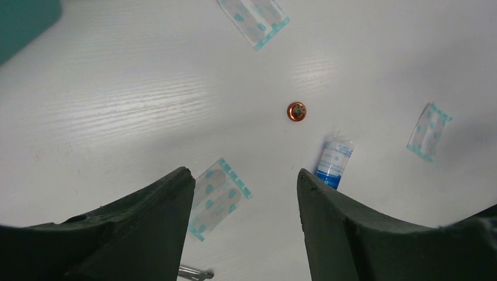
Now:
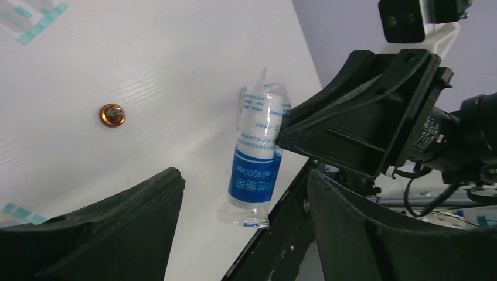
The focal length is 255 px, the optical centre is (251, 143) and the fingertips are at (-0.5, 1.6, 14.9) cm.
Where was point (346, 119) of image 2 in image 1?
out of view
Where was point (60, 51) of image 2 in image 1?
[275, 56]
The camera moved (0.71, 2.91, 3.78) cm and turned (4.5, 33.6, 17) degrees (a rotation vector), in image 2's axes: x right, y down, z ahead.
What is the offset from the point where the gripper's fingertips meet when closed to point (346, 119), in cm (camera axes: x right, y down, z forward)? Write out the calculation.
Match in image 1: out of view, so can't triangulate
Estimated depth ≈ 18.5 cm
Right of the camera = (x - centre x) · depth / focal length = (346 - 251) · 18.5 / 255 = 6.9 cm
Down from the camera = (y - centre y) · depth / focal length = (119 - 143) · 18.5 / 255 = -1.7 cm
From the fingertips = (right, down, depth) - fingertips = (6.9, -1.7, 18.5) - (-0.5, 1.6, 14.9) = (7.4, -3.3, 3.6) cm
If I closed now, would that point be between the fingertips? no
